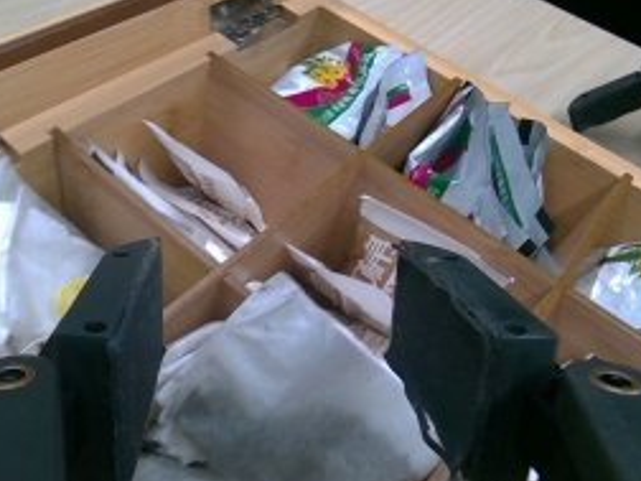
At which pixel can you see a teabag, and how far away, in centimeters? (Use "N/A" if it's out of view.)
293,411, 11.2 centimetres

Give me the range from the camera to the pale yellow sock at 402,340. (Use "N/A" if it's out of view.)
N/A

